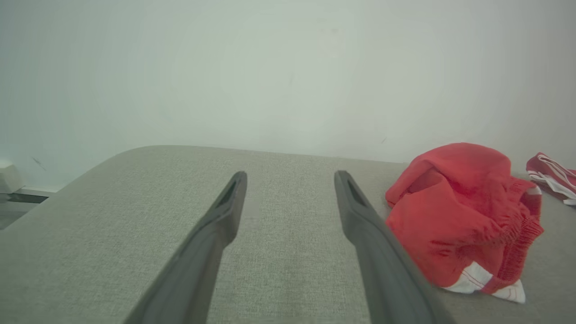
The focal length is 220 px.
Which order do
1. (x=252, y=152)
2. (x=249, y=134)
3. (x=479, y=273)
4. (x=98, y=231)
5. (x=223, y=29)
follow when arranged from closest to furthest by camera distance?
1. (x=479, y=273)
2. (x=98, y=231)
3. (x=252, y=152)
4. (x=223, y=29)
5. (x=249, y=134)

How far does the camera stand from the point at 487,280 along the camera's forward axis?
0.184 meters

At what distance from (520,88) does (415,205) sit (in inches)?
24.18

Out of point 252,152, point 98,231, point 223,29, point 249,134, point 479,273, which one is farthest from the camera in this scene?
point 249,134

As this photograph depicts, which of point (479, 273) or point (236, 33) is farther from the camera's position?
point (236, 33)

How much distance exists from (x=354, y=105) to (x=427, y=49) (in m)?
0.208

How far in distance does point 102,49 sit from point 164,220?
21.32 inches

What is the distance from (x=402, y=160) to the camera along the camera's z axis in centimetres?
62.8

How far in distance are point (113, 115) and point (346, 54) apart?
641 millimetres

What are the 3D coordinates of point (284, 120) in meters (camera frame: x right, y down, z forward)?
(-0.012, -0.140, 0.582)

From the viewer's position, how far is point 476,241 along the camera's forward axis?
0.583 ft

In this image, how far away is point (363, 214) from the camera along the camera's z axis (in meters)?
0.080

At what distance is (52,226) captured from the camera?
0.777 feet

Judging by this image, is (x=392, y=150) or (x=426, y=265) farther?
(x=392, y=150)

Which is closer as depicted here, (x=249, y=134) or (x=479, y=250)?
(x=479, y=250)

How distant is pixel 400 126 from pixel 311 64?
29.2 cm

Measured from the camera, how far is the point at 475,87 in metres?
0.531

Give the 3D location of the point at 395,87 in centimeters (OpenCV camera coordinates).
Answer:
(27.0, -21.6, 53.7)

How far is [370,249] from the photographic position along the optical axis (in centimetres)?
7.1

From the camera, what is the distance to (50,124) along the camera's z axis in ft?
1.933

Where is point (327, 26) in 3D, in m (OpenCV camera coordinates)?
(0.089, -0.334, 0.483)

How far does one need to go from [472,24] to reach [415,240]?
578 millimetres

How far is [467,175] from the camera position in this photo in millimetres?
222
